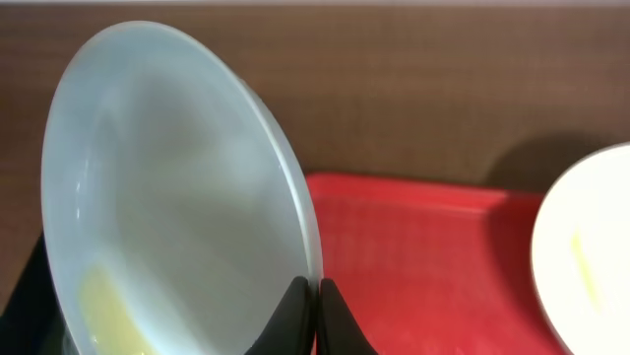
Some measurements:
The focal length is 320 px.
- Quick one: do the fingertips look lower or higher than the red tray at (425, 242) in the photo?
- Lower.
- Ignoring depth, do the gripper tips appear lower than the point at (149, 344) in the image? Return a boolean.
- False.
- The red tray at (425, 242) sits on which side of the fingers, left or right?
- Right.
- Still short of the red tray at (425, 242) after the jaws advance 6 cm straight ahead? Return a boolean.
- True
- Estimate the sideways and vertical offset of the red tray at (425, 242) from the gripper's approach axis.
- 9.5 cm right / 9.1 cm down.
